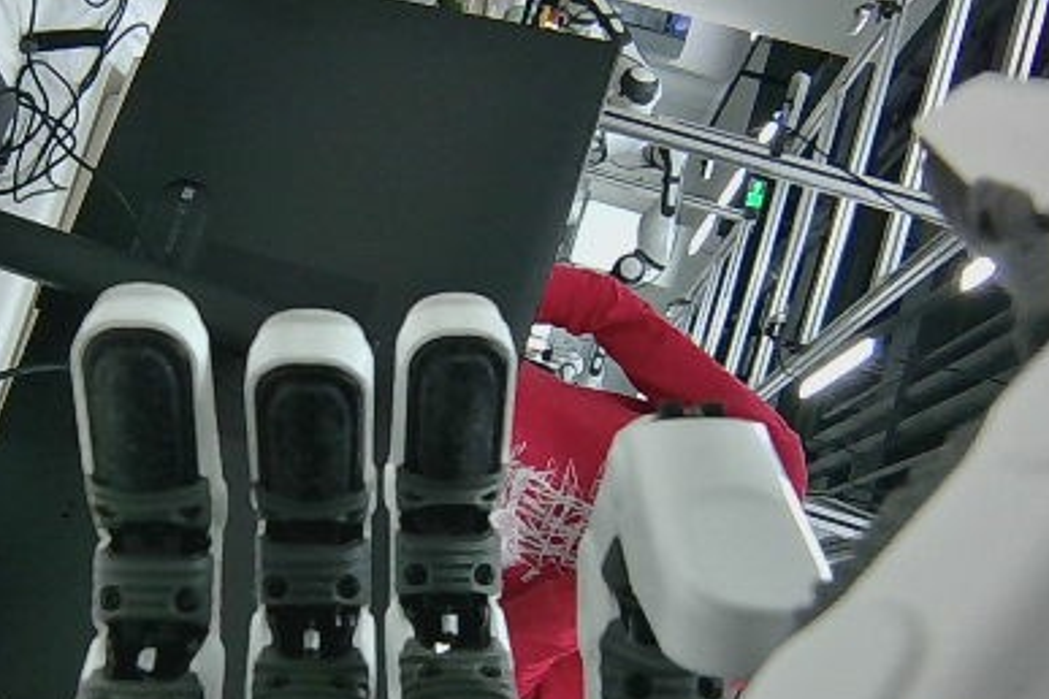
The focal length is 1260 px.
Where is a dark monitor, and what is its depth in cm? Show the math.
Position in the image: (321, 144)
Edge pixels: (130, 88), (567, 217)
Size in pixels = √((567 - 130)² + (217 - 88)²) = 456 px
Real size ≈ 31.8 cm
Depth = focal length · real size / size in pixels = 1260 · 31.8 / 456 = 87.9 cm
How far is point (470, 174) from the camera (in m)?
0.80
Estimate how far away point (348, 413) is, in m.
0.20
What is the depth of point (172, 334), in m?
0.18
